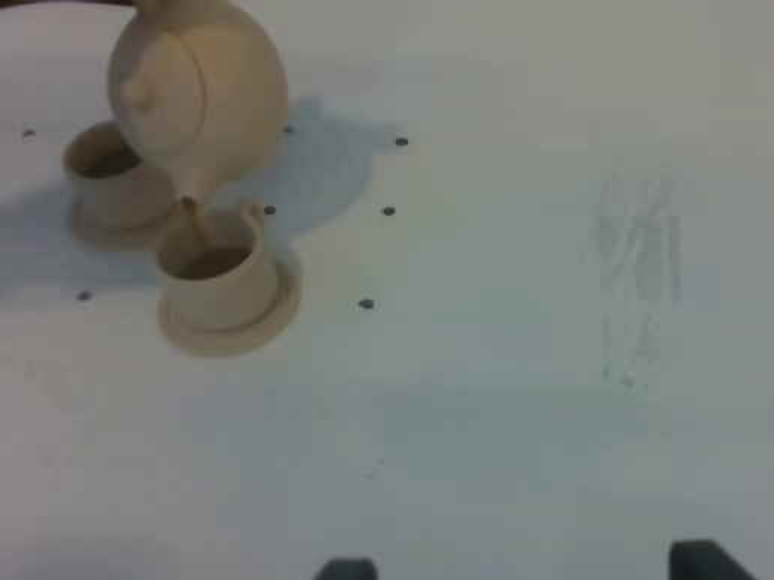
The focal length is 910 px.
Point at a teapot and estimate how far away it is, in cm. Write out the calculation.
Pixel: (195, 75)
Opposite edges: (123, 132), (268, 36)
Size in pixels = √((268 − 123)² + (132 − 36)²) = 174 px
True size ≈ 8.0 cm
Distance = focal length × true size ÷ size in pixels = 910 × 8.0 ÷ 174 = 41.8 cm
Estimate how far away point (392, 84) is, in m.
0.617
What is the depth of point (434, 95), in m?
0.608
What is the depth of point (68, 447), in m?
0.442
